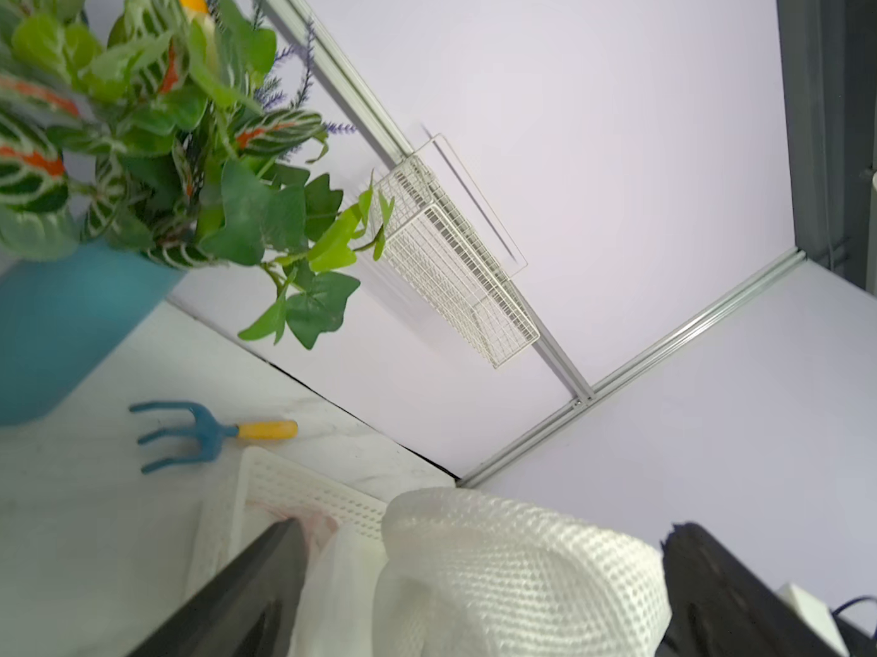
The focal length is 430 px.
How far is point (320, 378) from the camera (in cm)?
75.1
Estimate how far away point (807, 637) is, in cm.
6.3
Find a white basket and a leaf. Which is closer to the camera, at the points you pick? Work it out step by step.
White basket: pixel (271, 480), depth ≈ 50.3 cm
Leaf: pixel (318, 304), depth ≈ 32.9 cm
Comparison: 32.9 < 50.3
Closer to the camera: leaf
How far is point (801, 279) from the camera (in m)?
0.89
